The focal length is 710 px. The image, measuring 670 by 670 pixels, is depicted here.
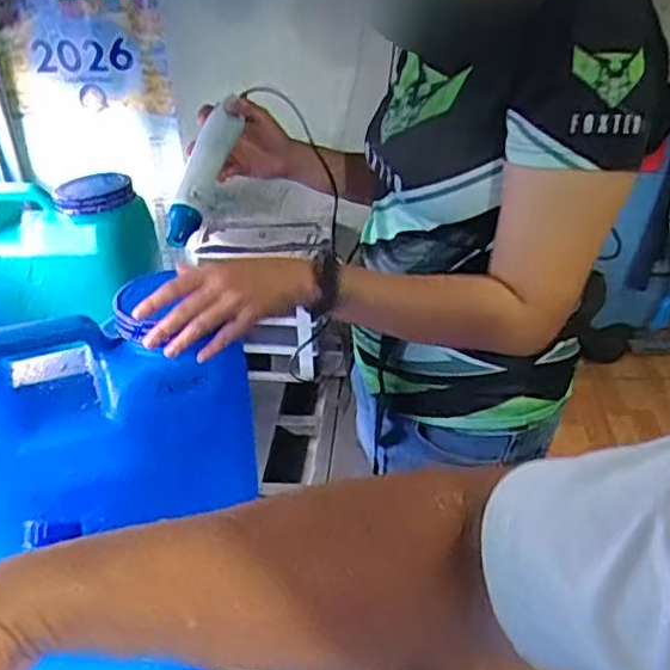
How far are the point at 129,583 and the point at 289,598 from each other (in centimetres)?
7.1

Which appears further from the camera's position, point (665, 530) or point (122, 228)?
point (122, 228)

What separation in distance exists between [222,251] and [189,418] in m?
0.65

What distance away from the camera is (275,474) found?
132.6 centimetres

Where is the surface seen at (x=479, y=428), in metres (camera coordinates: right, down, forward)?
(0.178, 0.115, 0.871)

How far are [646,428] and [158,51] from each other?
2.01m

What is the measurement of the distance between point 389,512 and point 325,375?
3.445 ft

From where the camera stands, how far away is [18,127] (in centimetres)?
143.9

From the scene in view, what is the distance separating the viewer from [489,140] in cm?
69.0

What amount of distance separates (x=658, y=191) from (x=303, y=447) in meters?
1.66

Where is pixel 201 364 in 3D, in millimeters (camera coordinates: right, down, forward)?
(-136, 30, 715)

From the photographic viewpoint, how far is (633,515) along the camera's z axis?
0.883 feet

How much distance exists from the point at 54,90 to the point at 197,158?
28.45 inches

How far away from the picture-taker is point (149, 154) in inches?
56.34

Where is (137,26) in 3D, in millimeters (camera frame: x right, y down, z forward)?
(-369, -576, 1329)

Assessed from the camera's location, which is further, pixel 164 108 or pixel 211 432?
pixel 164 108

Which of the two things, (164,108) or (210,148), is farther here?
(164,108)

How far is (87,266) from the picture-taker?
1.11m

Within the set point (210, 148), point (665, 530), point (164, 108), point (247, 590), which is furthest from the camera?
point (164, 108)

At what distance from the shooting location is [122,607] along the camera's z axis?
0.991 ft

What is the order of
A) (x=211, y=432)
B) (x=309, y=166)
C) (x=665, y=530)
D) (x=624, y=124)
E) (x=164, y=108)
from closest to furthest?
(x=665, y=530) → (x=624, y=124) → (x=211, y=432) → (x=309, y=166) → (x=164, y=108)

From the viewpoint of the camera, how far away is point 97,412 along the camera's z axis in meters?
0.72

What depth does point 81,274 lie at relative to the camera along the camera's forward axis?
111.9 cm
